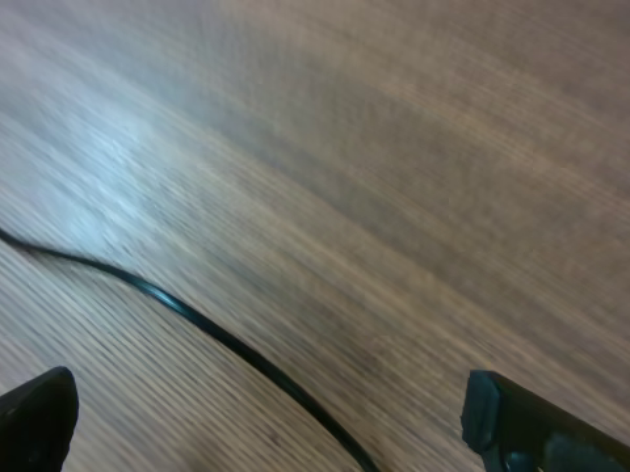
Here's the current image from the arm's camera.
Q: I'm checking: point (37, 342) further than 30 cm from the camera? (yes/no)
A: no
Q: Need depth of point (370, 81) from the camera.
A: That's 17 cm.
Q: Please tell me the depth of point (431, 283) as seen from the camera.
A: Somewhere near 15 cm.
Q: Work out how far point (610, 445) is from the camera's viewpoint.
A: That's 7 cm.
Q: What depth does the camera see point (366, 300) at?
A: It's roughly 14 cm from the lens.
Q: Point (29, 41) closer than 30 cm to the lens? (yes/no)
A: yes
